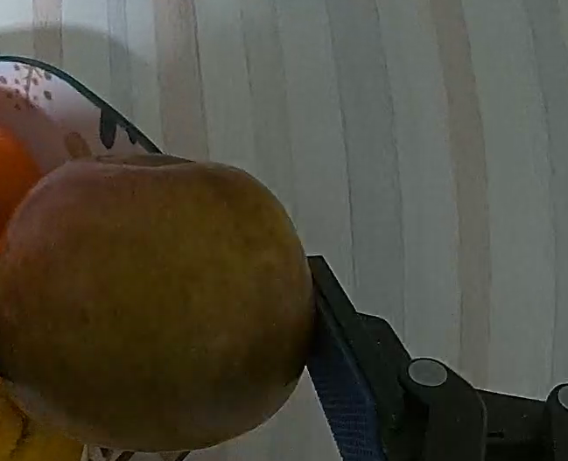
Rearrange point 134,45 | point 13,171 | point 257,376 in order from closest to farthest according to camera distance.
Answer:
point 257,376 < point 13,171 < point 134,45

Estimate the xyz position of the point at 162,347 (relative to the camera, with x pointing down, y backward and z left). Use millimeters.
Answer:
(18, -81, 18)

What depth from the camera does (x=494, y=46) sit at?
0.174 metres

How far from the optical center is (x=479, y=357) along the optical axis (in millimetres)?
182

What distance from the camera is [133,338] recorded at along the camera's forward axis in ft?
0.261

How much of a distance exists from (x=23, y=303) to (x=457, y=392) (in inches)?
2.76

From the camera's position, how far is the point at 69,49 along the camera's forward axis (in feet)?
0.538

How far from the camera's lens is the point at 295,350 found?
9.6 cm

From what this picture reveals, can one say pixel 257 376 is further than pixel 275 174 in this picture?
No

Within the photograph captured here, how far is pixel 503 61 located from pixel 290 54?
78mm

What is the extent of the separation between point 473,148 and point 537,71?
4.0cm

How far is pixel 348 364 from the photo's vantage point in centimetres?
8.7

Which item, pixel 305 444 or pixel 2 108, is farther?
pixel 305 444

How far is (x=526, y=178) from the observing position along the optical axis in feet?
0.586

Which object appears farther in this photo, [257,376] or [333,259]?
[333,259]

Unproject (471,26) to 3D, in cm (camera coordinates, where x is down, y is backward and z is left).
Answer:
(-6.6, -17.3, -6.9)

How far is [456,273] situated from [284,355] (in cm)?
10.4

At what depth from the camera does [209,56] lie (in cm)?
16.8

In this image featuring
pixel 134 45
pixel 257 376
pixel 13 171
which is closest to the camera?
pixel 257 376

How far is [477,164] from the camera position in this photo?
177 millimetres

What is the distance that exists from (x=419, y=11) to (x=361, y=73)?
3.2 cm

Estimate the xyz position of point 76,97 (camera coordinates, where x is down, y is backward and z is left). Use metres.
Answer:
(-0.036, -0.139, 0.057)
